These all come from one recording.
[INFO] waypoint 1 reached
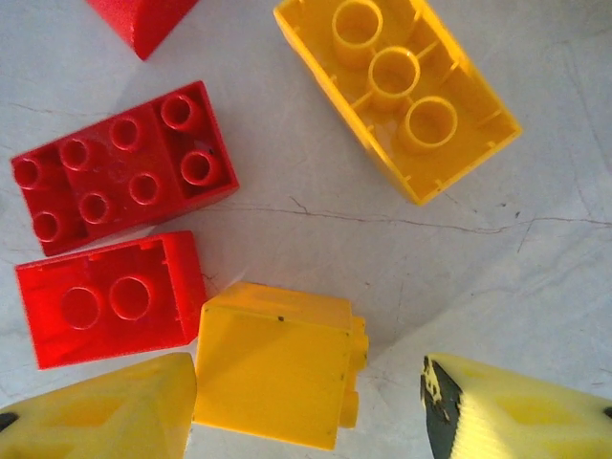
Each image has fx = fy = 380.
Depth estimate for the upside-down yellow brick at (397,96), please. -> 3.8 inches
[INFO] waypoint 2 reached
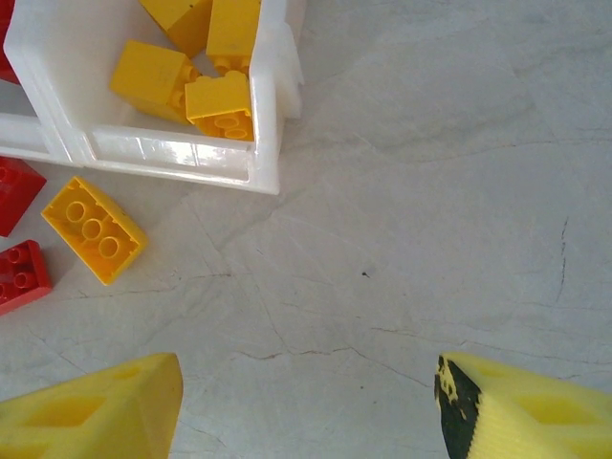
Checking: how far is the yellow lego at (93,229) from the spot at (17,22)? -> 4.3 inches
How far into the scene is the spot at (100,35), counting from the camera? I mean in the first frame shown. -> 4.9 inches
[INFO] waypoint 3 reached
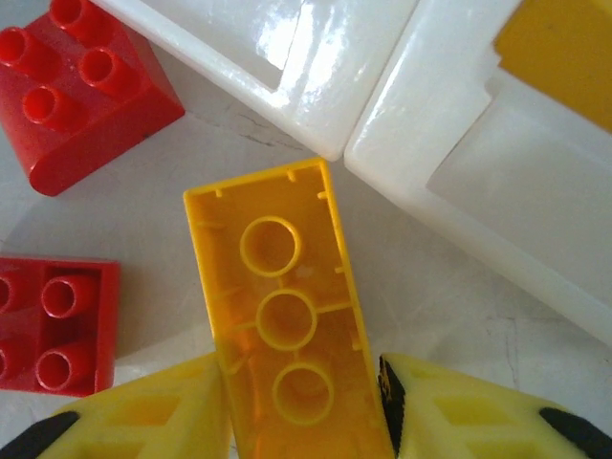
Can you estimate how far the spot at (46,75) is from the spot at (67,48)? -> 0.3 inches
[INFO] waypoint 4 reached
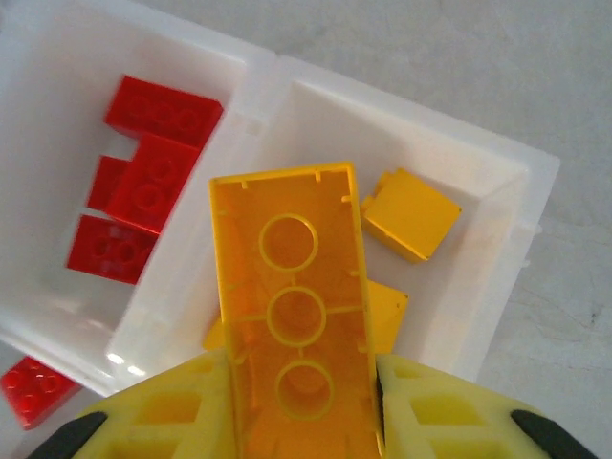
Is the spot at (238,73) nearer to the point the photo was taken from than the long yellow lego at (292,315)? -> no
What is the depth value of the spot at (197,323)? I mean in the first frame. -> 4.4 inches
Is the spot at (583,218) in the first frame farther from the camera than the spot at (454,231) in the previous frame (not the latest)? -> yes
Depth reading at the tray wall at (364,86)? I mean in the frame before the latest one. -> 2.3 inches
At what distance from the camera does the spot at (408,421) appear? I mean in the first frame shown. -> 4.8 inches
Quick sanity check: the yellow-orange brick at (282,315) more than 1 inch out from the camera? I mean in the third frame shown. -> yes
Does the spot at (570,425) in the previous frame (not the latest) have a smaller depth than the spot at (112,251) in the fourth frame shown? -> yes
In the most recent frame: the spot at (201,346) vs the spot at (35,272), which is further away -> the spot at (35,272)
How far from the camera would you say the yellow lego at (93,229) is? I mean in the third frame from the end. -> 8.8 inches
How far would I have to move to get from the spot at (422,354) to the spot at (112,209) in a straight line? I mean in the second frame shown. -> 7.8 inches
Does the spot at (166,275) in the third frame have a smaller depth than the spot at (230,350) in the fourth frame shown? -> no
